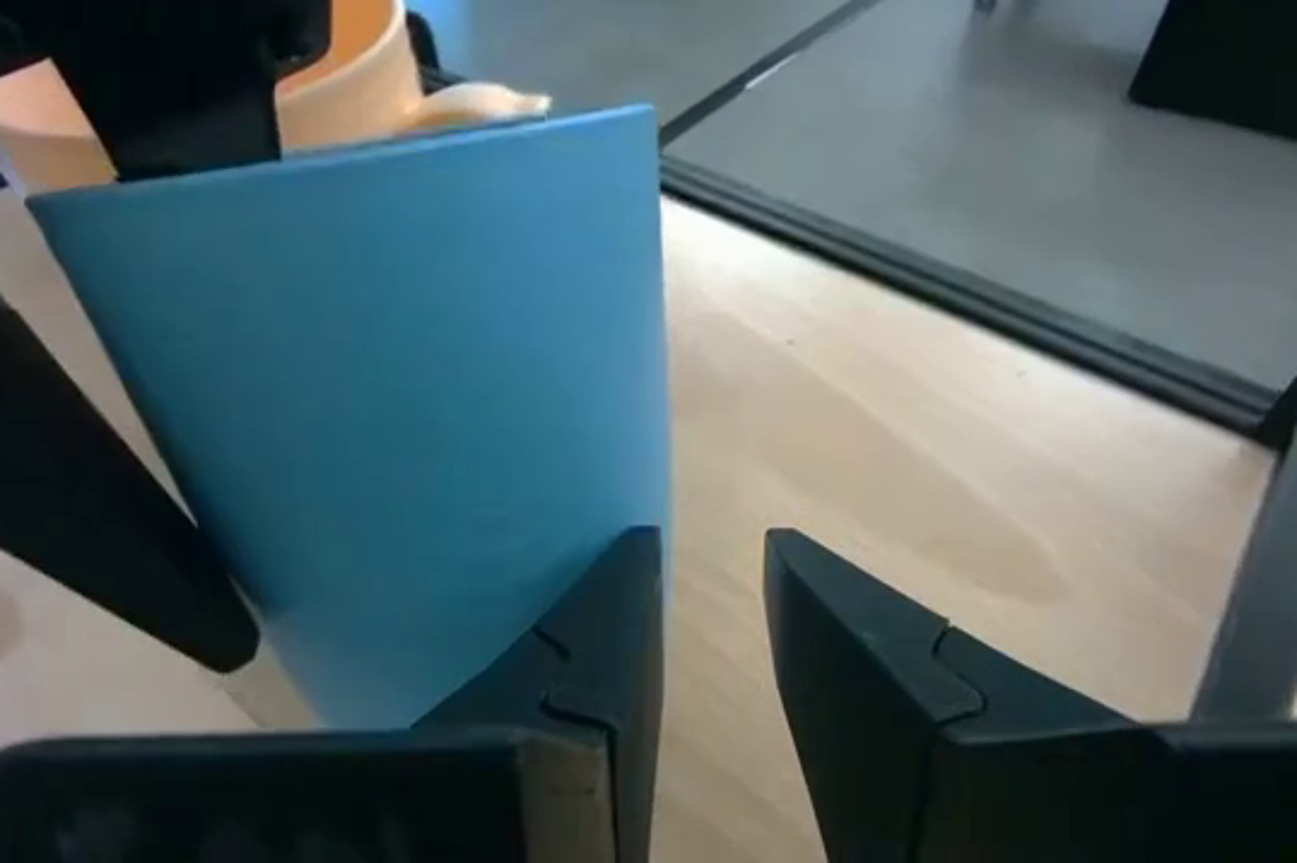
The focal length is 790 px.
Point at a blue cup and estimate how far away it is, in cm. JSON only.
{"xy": [379, 312], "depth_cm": 7.8}
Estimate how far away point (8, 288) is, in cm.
25.2
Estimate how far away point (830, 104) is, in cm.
225.2
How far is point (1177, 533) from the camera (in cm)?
18.1
